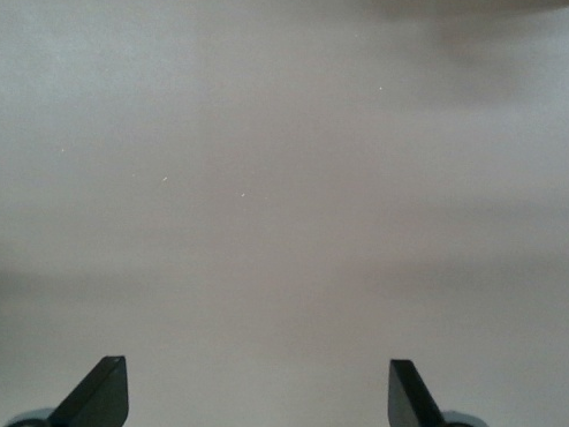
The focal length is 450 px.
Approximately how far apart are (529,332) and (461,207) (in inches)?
8.01

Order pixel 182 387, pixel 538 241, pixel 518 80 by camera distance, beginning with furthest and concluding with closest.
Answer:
pixel 182 387 → pixel 538 241 → pixel 518 80

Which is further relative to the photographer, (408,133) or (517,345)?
(517,345)

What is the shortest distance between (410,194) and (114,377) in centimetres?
47.1

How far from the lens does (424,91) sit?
52.6 cm

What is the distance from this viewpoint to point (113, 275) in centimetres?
59.2

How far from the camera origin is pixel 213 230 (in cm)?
57.4

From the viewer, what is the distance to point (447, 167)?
54.6cm

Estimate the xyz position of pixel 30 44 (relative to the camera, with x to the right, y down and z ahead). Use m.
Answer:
(-0.302, -0.201, 0.528)

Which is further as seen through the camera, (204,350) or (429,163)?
(204,350)

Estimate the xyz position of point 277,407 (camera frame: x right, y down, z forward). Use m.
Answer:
(-0.010, 0.274, 0.631)

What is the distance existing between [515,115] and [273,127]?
0.961ft

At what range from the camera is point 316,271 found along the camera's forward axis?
1.911ft

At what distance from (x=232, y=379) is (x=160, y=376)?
0.100m

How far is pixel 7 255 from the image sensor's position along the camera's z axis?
0.590 m

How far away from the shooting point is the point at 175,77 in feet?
1.745

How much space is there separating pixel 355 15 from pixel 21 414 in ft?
2.319

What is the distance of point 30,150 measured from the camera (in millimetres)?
557

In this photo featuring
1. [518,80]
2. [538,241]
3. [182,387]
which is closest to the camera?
[518,80]

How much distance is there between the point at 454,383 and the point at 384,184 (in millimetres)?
301

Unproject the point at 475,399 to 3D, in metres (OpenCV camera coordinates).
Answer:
(0.267, 0.261, 0.619)

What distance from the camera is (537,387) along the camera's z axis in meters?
0.611
